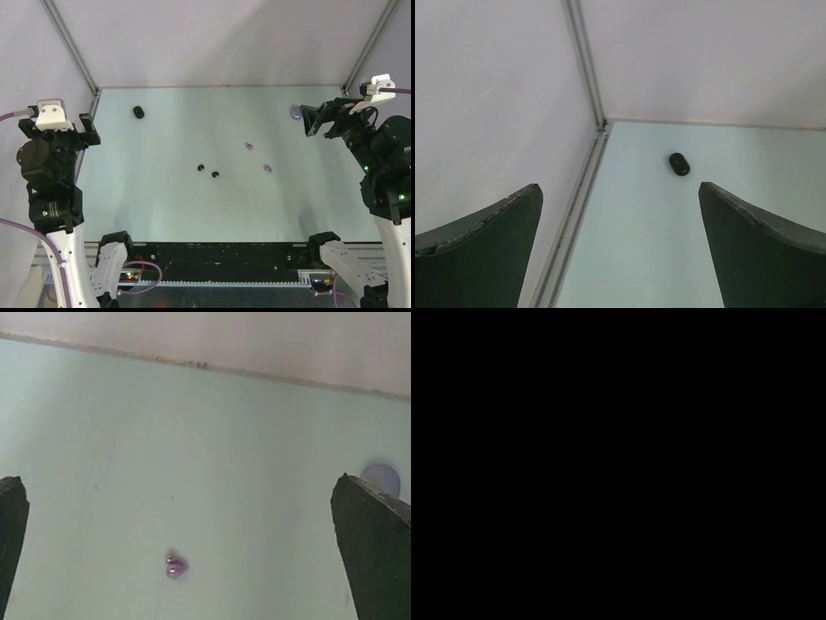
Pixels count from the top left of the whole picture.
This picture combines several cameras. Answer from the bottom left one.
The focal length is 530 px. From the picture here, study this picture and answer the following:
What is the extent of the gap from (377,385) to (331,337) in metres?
0.107

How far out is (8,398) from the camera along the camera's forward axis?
80.6 cm

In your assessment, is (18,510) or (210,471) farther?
(210,471)

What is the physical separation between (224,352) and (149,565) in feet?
1.158

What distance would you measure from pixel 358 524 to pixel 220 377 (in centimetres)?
69.0

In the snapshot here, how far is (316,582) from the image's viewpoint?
0.603 meters

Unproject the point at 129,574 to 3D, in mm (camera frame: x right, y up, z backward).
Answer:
(-90, -125, -622)

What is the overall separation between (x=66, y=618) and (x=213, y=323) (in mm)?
449

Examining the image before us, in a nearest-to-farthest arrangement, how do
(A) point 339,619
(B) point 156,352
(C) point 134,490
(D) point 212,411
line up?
(A) point 339,619 → (C) point 134,490 → (D) point 212,411 → (B) point 156,352

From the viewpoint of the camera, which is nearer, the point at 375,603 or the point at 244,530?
the point at 375,603

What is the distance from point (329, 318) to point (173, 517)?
1.101 feet

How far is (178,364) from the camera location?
0.838 metres

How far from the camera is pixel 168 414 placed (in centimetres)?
76.6

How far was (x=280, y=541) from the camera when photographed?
63.7 cm

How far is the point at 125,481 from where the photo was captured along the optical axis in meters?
0.701

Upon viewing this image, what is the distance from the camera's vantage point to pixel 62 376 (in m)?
0.827

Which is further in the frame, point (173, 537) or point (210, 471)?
point (210, 471)

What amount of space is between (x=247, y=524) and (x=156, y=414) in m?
0.224

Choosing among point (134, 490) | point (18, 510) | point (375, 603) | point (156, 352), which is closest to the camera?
point (375, 603)

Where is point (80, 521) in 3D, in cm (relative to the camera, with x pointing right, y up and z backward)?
(-16.0, -7.0, -66.7)

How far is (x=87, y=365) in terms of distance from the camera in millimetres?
839

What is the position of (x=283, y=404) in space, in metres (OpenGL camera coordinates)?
(0.111, 0.090, -0.764)

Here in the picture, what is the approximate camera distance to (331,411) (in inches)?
29.62
